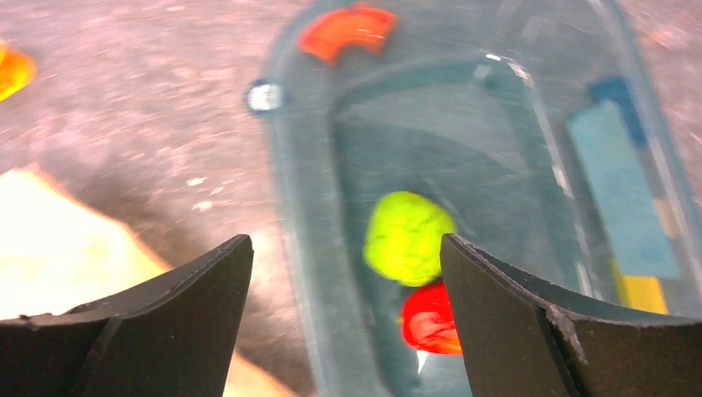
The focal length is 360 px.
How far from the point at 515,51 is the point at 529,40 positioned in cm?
1.7

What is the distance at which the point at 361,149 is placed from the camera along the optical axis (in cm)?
32.4

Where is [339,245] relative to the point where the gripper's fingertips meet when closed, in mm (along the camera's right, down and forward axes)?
(-7, 23, 166)

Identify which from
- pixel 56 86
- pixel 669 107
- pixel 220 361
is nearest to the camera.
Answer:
pixel 220 361

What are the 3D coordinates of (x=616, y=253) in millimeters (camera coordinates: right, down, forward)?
(200, 40, 265)

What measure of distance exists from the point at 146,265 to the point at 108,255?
0.028 metres

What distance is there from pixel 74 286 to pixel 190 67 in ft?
0.715

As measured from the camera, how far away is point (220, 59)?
0.345m

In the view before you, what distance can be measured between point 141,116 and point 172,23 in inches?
3.88

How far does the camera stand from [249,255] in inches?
5.69

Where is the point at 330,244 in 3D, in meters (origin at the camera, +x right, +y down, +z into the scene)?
(-0.016, 0.039, 0.316)

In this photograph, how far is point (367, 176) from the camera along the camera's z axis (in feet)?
1.051

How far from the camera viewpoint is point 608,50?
0.315m

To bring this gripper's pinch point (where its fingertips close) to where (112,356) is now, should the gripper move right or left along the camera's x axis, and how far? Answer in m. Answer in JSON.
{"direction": "left", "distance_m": 0.040}

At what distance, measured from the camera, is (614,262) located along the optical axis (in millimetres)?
295

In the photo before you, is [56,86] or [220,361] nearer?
[220,361]

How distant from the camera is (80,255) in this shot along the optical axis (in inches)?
10.15

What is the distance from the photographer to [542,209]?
30.5 cm

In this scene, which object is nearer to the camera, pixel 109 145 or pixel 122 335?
pixel 122 335

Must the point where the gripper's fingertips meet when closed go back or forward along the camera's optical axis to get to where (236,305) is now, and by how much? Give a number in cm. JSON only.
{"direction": "back", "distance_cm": 2.3}

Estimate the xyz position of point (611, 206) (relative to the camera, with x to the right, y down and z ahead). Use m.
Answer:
(0.193, 0.005, 0.261)

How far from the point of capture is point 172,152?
0.338m

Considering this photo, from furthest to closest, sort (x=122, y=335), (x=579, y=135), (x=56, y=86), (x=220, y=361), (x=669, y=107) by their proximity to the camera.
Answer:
(x=56, y=86), (x=669, y=107), (x=579, y=135), (x=220, y=361), (x=122, y=335)

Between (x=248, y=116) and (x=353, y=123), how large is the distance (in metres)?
0.099

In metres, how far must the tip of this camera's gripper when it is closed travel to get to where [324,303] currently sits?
0.178

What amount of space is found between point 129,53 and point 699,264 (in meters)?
0.548
